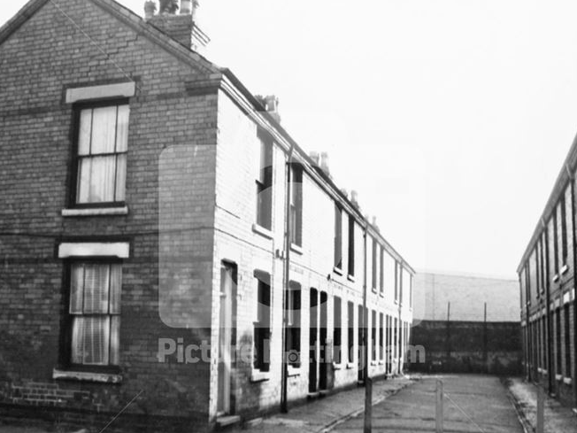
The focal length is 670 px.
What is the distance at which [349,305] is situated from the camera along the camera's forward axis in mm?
24013

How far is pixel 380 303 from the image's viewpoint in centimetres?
3124

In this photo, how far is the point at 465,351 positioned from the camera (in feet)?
127

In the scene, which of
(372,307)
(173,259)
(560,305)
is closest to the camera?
(173,259)

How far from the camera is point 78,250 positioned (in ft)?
40.1

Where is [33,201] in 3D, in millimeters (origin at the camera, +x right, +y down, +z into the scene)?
(-4886, -284, 12834)

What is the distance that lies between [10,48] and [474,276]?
46.4 meters

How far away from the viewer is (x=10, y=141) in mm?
13240

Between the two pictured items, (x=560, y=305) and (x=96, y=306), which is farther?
(x=560, y=305)

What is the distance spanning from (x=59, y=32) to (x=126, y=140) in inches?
107

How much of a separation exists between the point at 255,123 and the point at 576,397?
10323mm

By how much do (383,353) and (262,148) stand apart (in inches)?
759

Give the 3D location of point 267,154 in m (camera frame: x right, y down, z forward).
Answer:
(-0.47, -1.40, 15.25)

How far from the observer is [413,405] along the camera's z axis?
1908 cm

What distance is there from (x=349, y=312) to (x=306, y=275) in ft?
21.4

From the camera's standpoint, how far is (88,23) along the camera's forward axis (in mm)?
13127

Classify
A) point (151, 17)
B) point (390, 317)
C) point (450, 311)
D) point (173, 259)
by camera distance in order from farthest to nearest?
point (450, 311) > point (390, 317) > point (151, 17) > point (173, 259)

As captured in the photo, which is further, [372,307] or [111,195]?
[372,307]

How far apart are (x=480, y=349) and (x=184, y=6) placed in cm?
3045

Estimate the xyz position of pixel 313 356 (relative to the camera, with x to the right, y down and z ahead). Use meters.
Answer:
(0.72, 4.00, 18.97)

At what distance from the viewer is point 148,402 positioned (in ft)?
37.2

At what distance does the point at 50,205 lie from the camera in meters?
12.7

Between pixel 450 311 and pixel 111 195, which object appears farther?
pixel 450 311
